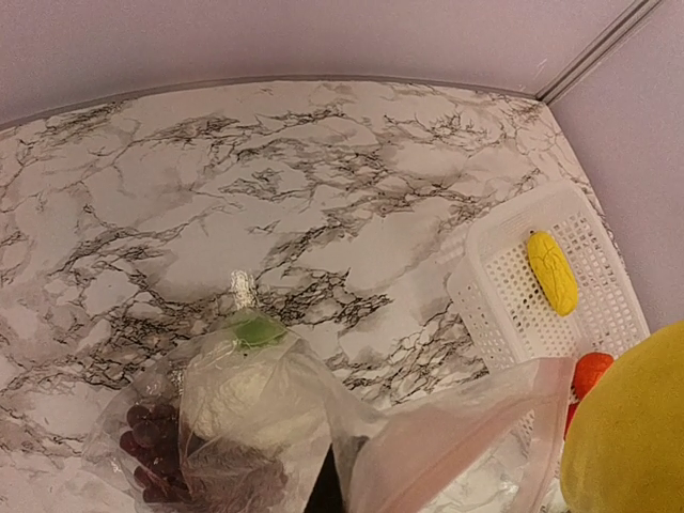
Tell me which of point (503, 64) and point (251, 45) is more distant from the lens. Format: JSON
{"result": "point (503, 64)"}
How far from the camera would you say point (572, 311) is (centimetres)? Format: JSON
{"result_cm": 43.6}
Tell me how far it is between point (433, 107) and point (351, 124). Report lengths in centimetres. Format: JSON
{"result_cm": 16.1}
nearer the camera? point (374, 31) or point (433, 107)
Format: JSON
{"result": "point (374, 31)"}
Tell me the distance from the viewpoint to point (351, 124). Report lengths in centimetres. Format: JSON
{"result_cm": 45.4}
What is the distance between the camera and point (358, 188) (centimetres)? Format: JSON
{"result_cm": 42.2}
